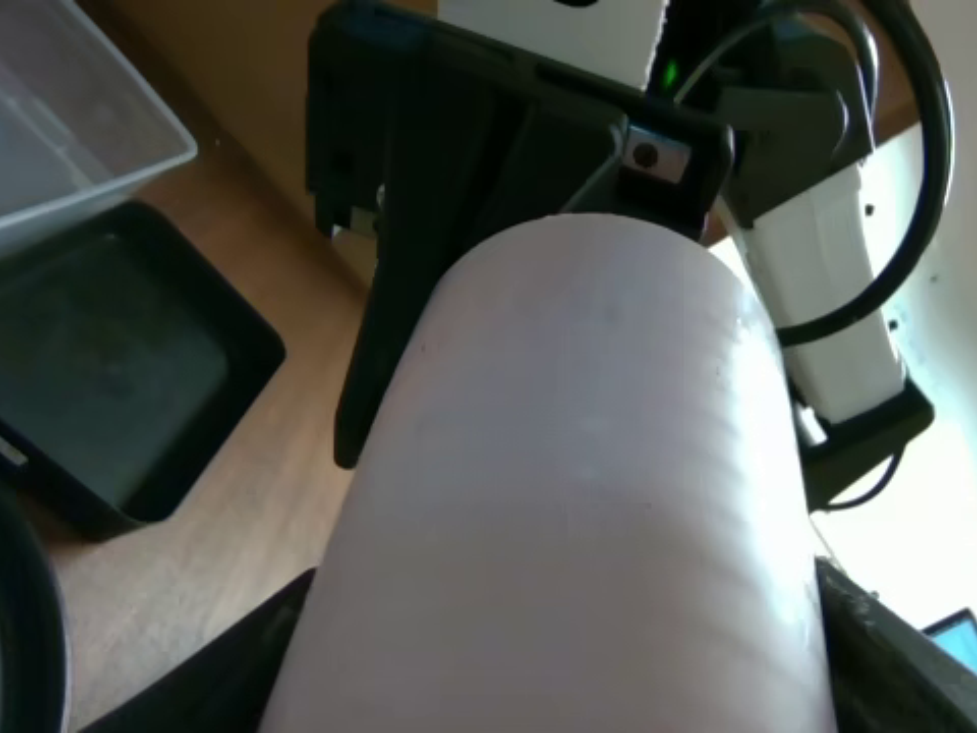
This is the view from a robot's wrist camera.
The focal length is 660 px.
Could you work out the full three-part move from my fingertips to the cup at [591, 469]?
Getting the fingertips onto the cup at [591, 469] requires moving 0.1 inches to the right, 1.2 inches up and 0.4 inches back.
